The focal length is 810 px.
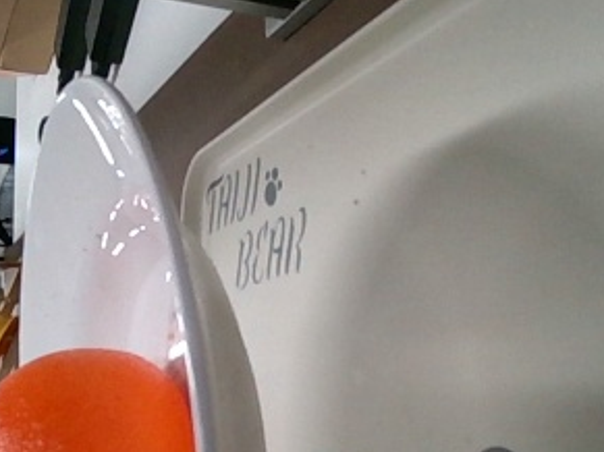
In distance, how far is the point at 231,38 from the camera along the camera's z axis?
0.477 m

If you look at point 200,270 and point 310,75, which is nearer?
point 200,270

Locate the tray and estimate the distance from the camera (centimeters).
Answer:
[544, 295], 23.2 centimeters

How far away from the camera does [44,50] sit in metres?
1.075

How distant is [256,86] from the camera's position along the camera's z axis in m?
0.441

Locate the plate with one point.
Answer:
(154, 253)

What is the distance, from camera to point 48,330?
313 mm

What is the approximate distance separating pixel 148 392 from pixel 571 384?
116 mm

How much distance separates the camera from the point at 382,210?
31.3 centimetres

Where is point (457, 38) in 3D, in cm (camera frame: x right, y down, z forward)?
(5.3, -6.3, 27.8)

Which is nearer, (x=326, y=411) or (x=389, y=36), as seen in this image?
(x=389, y=36)

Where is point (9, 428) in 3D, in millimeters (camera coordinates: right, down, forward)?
(-77, 53, 205)

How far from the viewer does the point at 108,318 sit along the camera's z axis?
0.285 metres

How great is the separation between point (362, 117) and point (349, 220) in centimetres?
4.3

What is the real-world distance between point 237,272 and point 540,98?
233 mm

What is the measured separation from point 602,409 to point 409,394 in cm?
8.9

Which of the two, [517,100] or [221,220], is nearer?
[517,100]

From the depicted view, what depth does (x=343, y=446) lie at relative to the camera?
0.325 metres

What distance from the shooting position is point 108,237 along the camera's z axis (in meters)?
0.282
